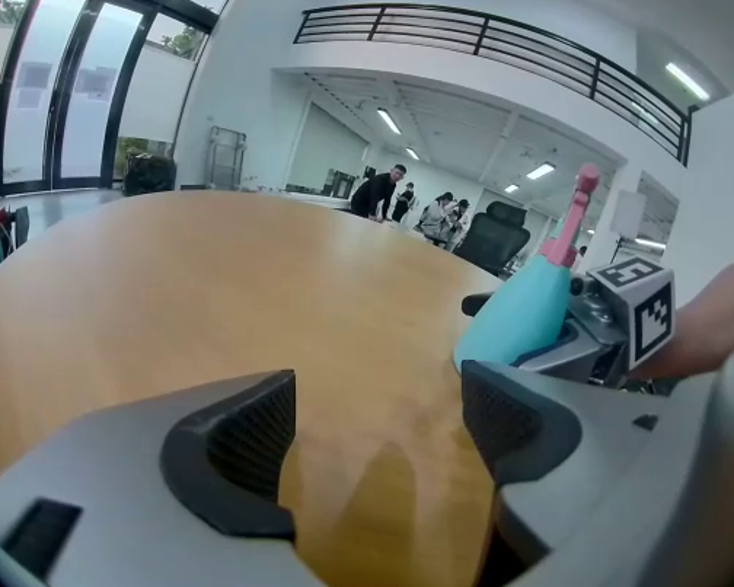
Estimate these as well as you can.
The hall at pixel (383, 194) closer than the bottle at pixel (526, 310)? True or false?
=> False.
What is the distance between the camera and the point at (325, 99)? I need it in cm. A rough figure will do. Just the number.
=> 355
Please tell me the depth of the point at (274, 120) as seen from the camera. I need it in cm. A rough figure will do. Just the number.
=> 298
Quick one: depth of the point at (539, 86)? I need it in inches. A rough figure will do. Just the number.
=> 50
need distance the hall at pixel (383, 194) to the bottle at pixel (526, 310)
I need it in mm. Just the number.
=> 2802
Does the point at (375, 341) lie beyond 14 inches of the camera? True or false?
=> False.
